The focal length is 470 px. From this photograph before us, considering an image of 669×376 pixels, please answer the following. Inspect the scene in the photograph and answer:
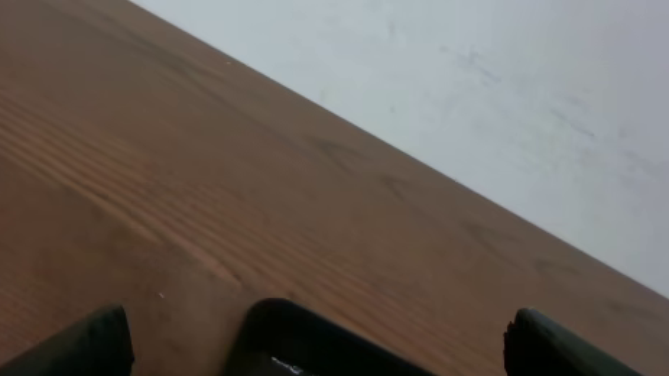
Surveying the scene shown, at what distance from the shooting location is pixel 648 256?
2.145 feet

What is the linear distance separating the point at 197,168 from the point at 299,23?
0.264 metres

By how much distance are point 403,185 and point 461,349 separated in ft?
0.709

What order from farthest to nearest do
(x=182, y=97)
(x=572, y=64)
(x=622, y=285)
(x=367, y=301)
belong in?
(x=622, y=285), (x=572, y=64), (x=182, y=97), (x=367, y=301)

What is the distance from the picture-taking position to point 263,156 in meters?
0.453

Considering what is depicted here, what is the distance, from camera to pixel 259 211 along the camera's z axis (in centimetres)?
38.7

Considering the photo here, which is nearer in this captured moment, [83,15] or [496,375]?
[496,375]

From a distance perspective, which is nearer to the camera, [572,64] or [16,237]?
[16,237]

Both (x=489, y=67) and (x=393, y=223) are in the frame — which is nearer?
(x=393, y=223)

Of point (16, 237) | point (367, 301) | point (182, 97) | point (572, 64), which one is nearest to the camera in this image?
point (16, 237)

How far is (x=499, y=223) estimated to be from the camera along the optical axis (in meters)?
0.598

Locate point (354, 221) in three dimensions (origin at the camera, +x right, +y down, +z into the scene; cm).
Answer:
(1.9, 3.1, 44.4)

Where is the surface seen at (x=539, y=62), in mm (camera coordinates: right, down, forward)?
(241, -147, 550)

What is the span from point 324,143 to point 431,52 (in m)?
0.172

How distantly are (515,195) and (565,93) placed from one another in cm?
14.8

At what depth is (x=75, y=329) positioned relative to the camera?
7.8 cm

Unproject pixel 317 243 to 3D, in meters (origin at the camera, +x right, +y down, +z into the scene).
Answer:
(-0.015, 0.046, 0.392)

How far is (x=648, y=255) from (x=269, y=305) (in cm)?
59.8

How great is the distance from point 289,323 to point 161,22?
45.4cm

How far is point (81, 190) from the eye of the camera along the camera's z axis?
311mm

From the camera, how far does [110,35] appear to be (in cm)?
48.9

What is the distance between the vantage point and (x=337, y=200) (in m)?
0.457

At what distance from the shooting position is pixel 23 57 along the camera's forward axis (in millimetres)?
388
